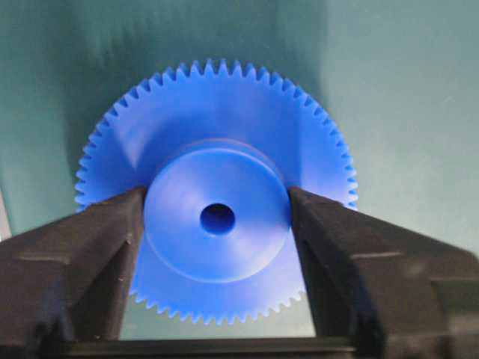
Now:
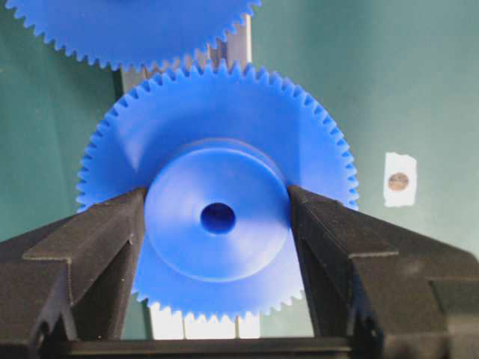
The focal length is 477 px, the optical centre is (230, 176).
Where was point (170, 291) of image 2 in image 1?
moved
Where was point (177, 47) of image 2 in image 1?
out of view
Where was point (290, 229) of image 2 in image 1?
moved
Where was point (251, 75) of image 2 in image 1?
moved
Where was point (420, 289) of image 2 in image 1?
on the gripper
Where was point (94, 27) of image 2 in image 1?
out of view
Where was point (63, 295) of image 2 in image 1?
on the gripper
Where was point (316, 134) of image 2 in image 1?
moved
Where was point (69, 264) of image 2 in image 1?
on the gripper
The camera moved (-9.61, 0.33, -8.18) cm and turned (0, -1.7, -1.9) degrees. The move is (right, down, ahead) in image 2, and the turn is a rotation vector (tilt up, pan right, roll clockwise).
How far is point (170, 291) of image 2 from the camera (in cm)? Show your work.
Same point in image 1: it moved, so can't triangulate
Depth by eye ~ 17.7 cm
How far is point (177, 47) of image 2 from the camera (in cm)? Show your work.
Same point in image 1: out of view, so can't triangulate
Depth by eye ~ 19.3 cm
